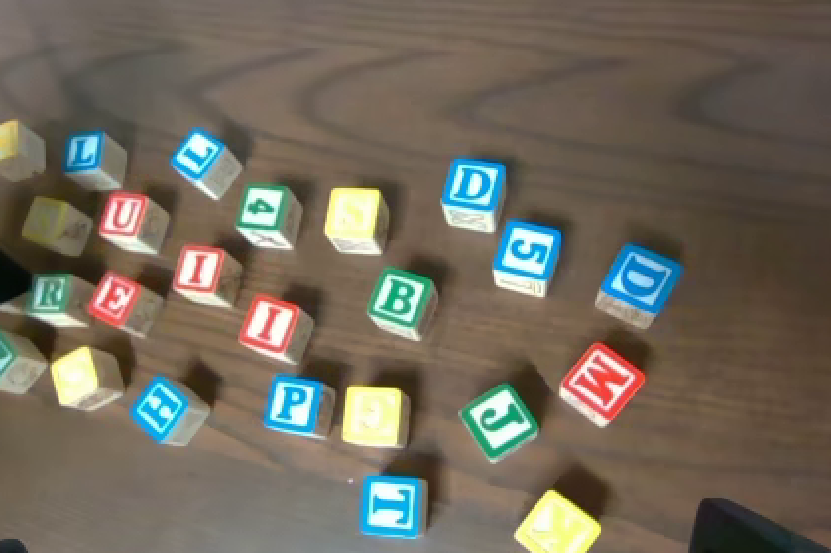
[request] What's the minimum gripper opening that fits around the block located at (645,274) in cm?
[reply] 3.1
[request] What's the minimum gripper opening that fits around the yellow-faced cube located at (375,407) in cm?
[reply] 3.4
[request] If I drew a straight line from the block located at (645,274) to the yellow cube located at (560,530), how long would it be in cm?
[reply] 13.5
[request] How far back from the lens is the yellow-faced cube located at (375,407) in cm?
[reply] 34.7
